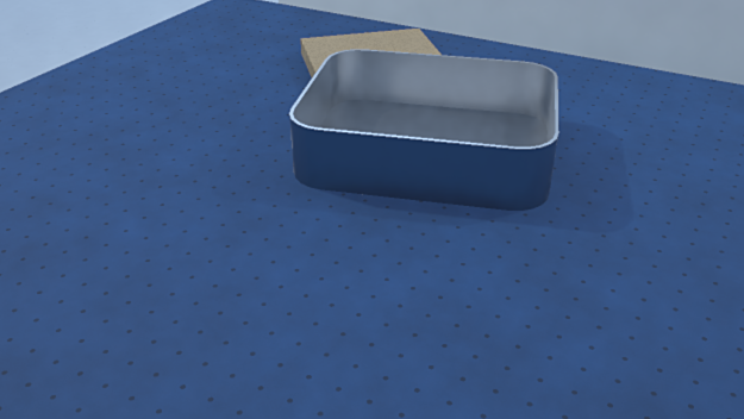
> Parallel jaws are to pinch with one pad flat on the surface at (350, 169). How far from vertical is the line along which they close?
About 90 degrees
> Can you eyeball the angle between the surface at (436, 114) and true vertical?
About 90 degrees
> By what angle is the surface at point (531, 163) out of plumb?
About 0 degrees
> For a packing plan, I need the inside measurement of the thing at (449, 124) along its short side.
About 19.9 centimeters
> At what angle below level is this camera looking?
About 34 degrees
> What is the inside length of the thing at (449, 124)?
About 25.1 centimeters
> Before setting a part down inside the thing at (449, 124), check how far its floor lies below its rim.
About 6.3 centimeters
